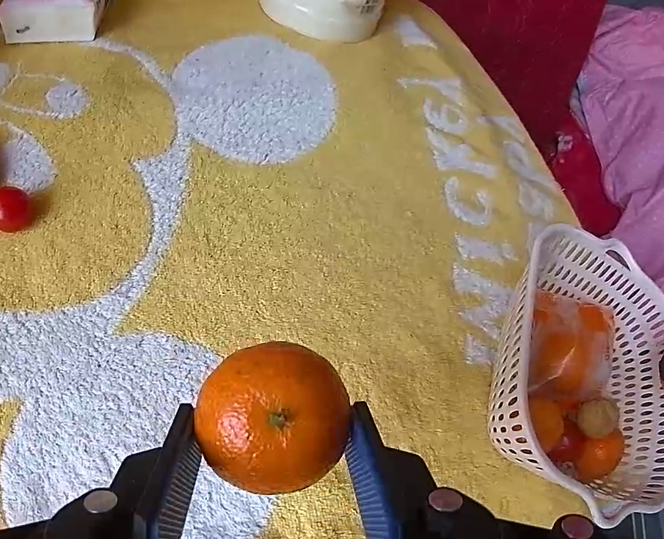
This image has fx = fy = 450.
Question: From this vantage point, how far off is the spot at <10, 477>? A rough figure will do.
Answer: Somewhere near 0.17 metres.

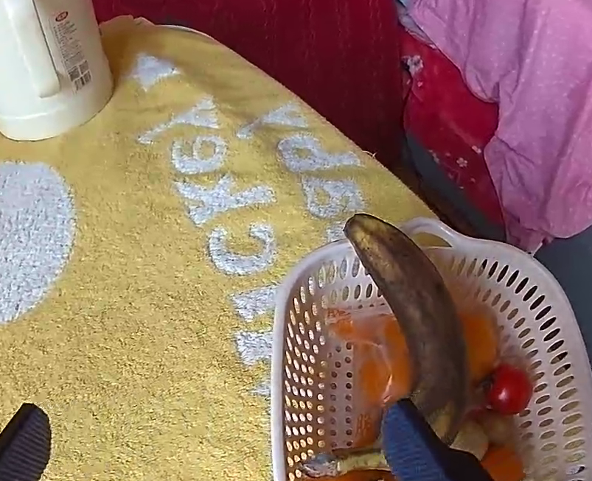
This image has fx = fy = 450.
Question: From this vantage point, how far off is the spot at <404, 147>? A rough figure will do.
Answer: Somewhere near 1.35 metres.

